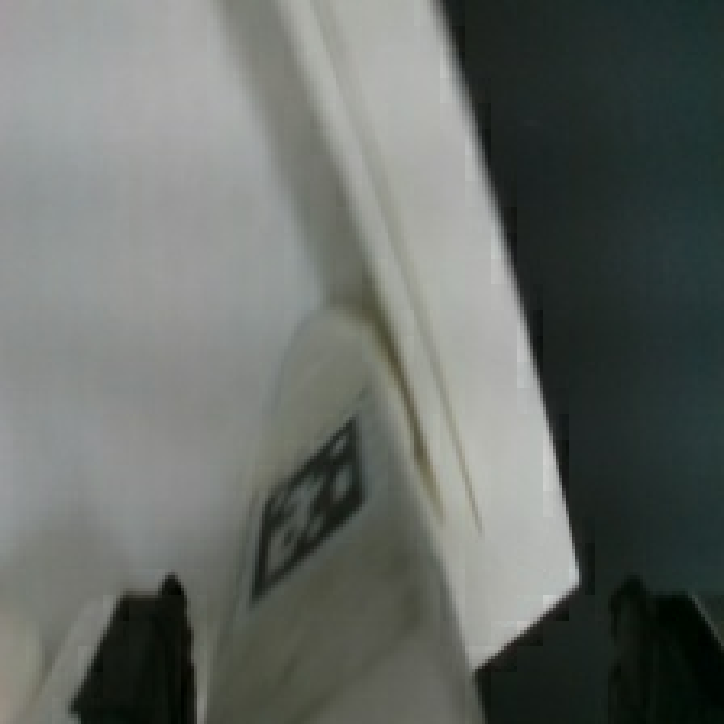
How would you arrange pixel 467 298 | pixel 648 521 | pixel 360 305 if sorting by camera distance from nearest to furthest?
1. pixel 467 298
2. pixel 360 305
3. pixel 648 521

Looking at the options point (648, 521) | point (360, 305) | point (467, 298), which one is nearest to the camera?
point (467, 298)

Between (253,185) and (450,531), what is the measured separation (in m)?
0.072

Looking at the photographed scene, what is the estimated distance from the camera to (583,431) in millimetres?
158

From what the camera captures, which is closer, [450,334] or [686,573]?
[450,334]

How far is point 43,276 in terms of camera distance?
0.442 ft

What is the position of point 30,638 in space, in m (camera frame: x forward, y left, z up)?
(0.149, 0.098, -0.046)

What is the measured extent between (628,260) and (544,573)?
0.059 meters

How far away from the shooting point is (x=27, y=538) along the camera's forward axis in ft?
0.480

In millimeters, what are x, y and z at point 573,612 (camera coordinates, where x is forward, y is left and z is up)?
(168, -68, -47)

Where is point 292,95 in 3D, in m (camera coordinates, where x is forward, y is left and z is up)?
(0.133, 0.019, 0.038)

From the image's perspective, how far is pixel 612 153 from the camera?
0.477ft

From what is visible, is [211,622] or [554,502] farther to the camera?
[211,622]

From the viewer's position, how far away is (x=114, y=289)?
13.7 cm

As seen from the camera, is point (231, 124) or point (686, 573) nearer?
point (231, 124)

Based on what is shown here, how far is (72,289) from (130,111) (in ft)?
0.103

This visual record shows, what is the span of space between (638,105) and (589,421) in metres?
0.053

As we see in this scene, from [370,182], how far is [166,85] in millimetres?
57

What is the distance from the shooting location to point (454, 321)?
0.120 m

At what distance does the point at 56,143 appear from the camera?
5.11 inches

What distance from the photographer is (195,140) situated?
0.133 m

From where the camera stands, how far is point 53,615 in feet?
0.493
